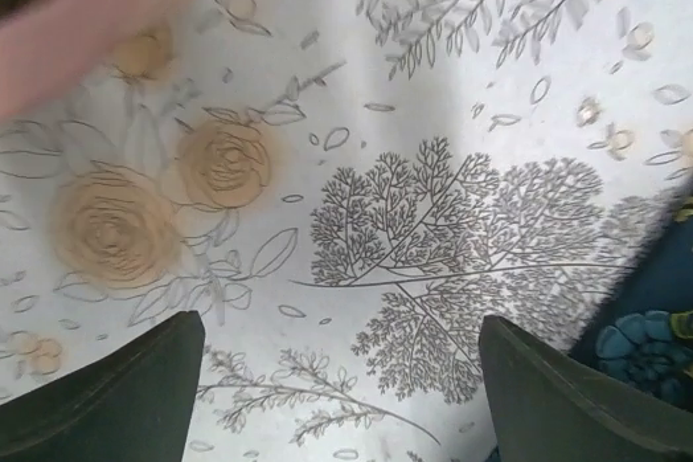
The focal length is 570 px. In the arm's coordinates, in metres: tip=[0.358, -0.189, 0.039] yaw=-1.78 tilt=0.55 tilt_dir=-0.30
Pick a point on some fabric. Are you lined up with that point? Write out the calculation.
Fabric: pixel (351, 254)
Going straight down, the gripper lands at: (339, 280)
Error right in the picture ≈ 0.003 m
Error up in the picture ≈ 0.008 m
Picture right, in the arm's axes = (cos(yaw), sin(yaw)) = (cos(-1.78), sin(-1.78)) = (-0.208, -0.978)
Picture up, in the arm's axes = (-sin(yaw), cos(yaw)) = (0.978, -0.208)
Move = error right · picture right + error up · picture up = 0.003 · (-0.208, -0.978) + 0.008 · (0.978, -0.208) = (0.007, -0.005) m
New position = tip + move = (0.358, -0.189) + (0.007, -0.005) = (0.365, -0.194) m
Distance to move = √(0.007² + (-0.005)²) = 0.009 m
Lined up (within 0.02 m)? 0.009 < 0.02, so yes
